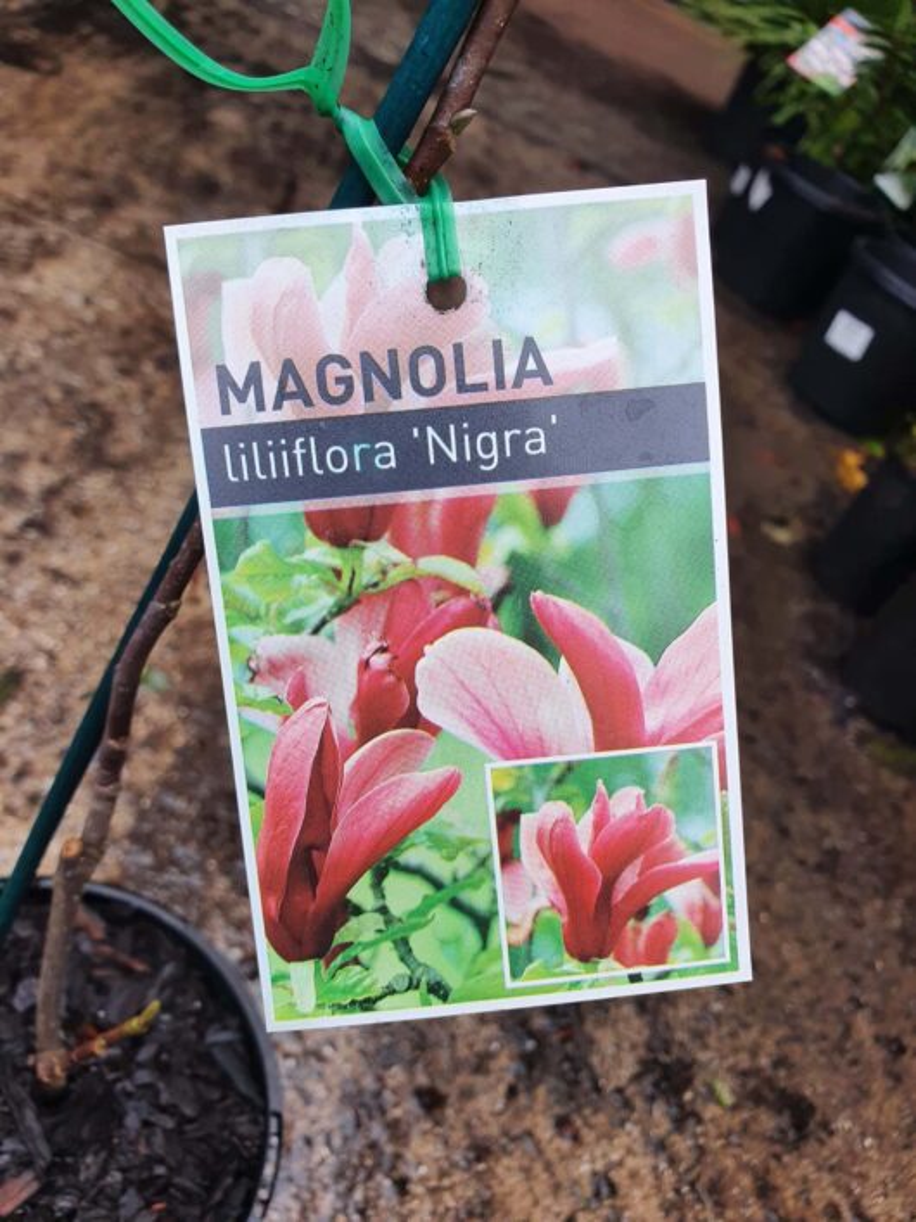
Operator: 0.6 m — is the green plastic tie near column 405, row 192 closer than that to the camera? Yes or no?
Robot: yes
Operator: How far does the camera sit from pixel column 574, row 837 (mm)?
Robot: 341
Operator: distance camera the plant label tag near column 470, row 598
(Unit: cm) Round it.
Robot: 33
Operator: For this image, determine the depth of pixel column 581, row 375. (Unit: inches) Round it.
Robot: 13
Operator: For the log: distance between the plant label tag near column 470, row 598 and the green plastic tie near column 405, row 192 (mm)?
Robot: 71
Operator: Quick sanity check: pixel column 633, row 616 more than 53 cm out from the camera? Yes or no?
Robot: no
